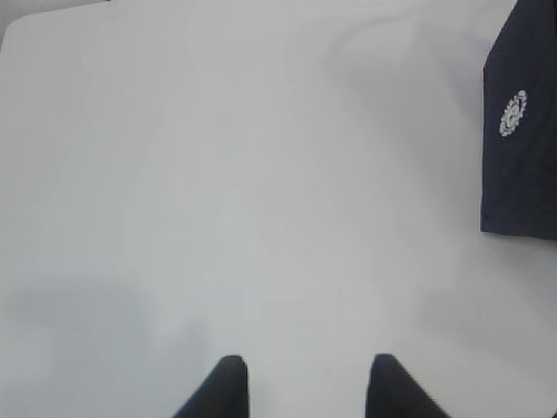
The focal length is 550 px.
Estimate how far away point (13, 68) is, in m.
0.62
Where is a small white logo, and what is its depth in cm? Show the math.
Pixel: (512, 116)
Edge pixels: (502, 136), (525, 91)
Apparent size = sqrt((525 - 502)^2 + (136 - 91)^2) = 51 px
Physical size ≈ 3.6 cm
Distance = focal length * physical size / apparent size = 550 * 3.6 / 51 = 38.8 cm
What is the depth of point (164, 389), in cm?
36.5
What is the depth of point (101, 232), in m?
0.46
